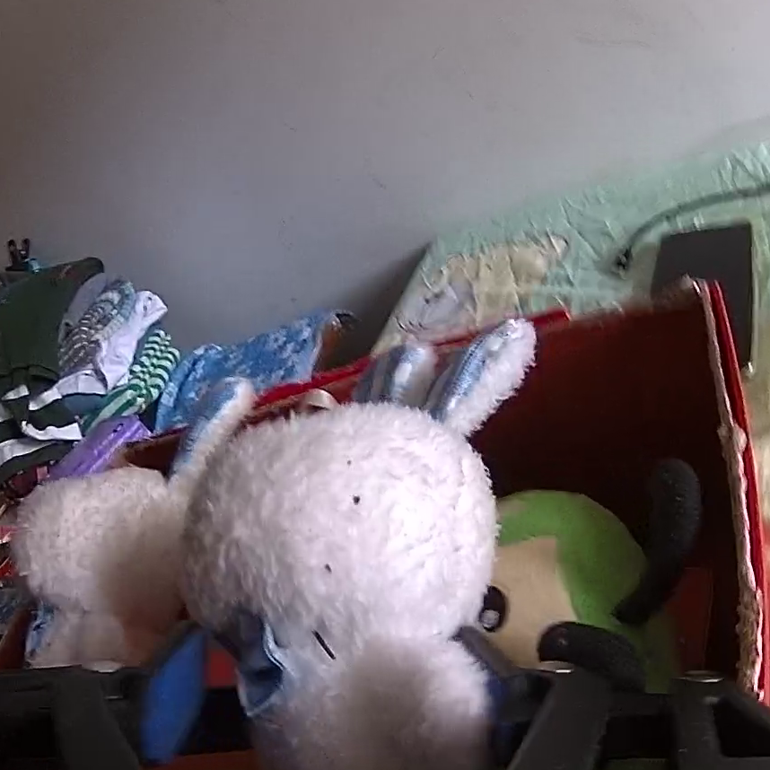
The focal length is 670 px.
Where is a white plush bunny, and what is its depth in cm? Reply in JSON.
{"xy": [337, 546], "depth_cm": 11.9}
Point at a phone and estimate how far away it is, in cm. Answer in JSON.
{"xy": [707, 254], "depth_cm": 38.3}
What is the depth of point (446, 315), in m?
0.53
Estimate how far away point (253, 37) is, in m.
0.56
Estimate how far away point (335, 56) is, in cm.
55.6
